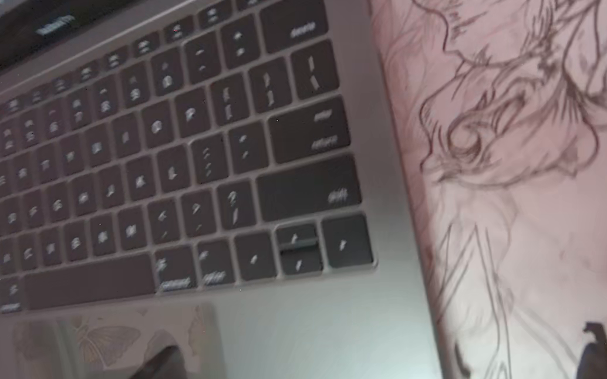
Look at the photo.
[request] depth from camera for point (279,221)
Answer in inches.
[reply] 6.1in
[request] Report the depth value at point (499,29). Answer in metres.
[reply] 0.109m
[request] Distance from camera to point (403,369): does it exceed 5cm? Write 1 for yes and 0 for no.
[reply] 1
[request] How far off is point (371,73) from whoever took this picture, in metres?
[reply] 0.127m
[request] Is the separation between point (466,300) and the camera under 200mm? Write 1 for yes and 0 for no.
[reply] 1
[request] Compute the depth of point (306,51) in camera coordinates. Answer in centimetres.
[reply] 13.9cm
